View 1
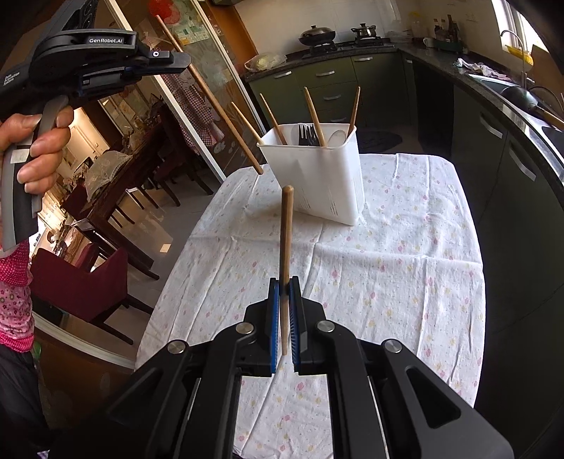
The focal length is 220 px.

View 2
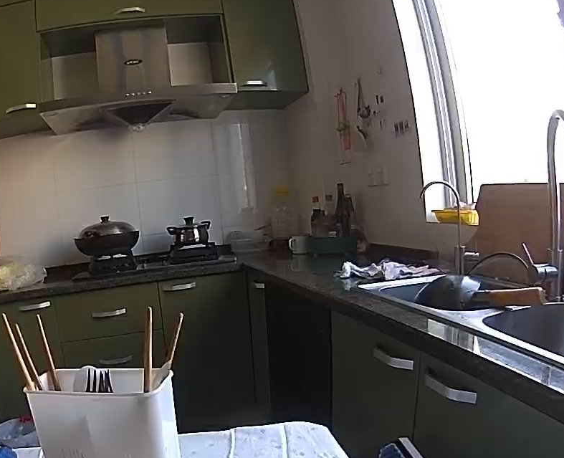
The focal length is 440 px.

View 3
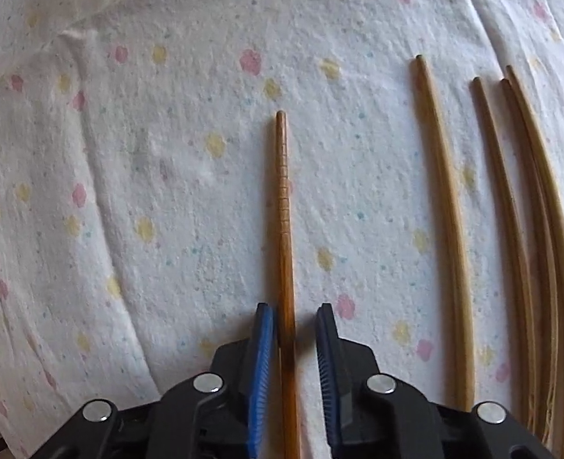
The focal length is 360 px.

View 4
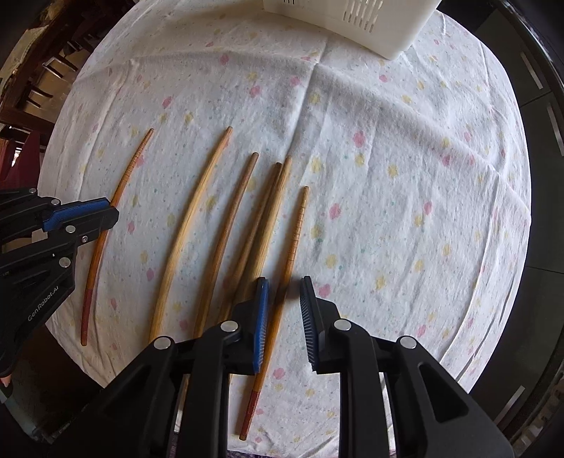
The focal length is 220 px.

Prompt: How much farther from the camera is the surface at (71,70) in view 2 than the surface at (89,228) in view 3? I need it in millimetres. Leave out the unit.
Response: 2108

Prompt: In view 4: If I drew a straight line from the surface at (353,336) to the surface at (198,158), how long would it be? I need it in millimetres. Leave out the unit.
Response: 132

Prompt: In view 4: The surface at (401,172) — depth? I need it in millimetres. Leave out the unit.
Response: 124

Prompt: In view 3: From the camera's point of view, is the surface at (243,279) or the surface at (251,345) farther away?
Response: surface at (243,279)

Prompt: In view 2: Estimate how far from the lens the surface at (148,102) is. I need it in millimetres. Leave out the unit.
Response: 1998

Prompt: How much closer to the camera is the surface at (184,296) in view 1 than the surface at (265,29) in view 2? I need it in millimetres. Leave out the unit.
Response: 1824

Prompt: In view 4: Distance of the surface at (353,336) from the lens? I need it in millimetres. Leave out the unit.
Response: 69

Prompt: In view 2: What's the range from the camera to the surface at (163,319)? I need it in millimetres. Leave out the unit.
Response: 1886

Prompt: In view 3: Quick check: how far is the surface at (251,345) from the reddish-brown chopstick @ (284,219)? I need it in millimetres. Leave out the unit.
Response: 49

